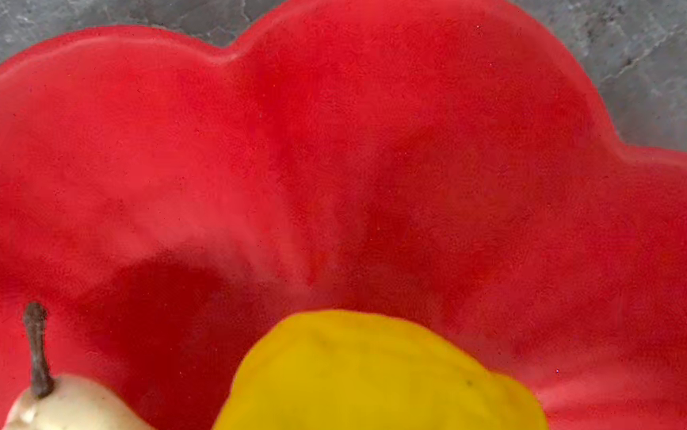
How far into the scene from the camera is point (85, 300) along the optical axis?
153mm

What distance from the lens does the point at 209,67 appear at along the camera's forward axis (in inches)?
4.77

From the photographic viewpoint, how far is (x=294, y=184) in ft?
0.482

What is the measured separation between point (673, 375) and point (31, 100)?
0.538ft

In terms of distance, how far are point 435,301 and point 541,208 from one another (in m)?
0.046

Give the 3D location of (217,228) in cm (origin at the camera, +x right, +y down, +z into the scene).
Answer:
(-3.5, 0.4, 15.4)

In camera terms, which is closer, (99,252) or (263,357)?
(263,357)

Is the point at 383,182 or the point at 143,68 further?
the point at 383,182

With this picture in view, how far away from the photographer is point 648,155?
10.8cm

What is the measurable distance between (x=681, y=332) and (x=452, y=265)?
5.9 cm

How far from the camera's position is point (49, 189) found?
0.135m

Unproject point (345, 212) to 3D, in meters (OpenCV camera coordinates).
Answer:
(0.001, -0.001, 0.152)

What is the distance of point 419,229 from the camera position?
0.151m

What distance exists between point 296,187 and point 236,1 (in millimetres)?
65

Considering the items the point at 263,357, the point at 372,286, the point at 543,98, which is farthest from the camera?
the point at 372,286

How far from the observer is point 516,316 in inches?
5.85

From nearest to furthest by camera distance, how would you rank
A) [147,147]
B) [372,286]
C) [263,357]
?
[263,357]
[147,147]
[372,286]

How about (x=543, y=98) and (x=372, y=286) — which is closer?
(x=543, y=98)

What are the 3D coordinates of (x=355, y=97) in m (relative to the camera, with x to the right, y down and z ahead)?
(0.003, -0.026, 0.129)

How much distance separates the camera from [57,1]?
0.179 metres

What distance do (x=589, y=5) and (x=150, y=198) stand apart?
13.9 cm

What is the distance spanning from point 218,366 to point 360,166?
2.93 inches

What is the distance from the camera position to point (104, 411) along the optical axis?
12.0cm
